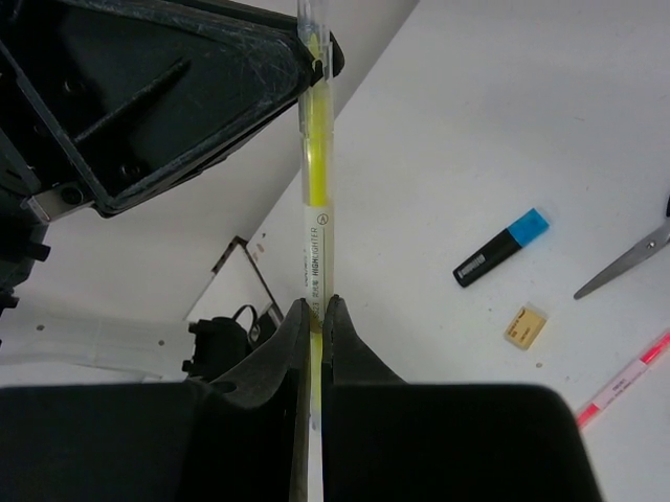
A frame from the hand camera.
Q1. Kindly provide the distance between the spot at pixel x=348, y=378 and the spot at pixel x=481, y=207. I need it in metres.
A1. 0.425

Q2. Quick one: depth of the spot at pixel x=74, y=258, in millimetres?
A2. 711

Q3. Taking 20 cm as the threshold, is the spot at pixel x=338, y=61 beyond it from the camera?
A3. no

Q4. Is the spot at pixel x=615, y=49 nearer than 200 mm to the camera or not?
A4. no

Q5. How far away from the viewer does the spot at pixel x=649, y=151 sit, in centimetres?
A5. 36.3

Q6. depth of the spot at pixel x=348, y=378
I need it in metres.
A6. 0.077

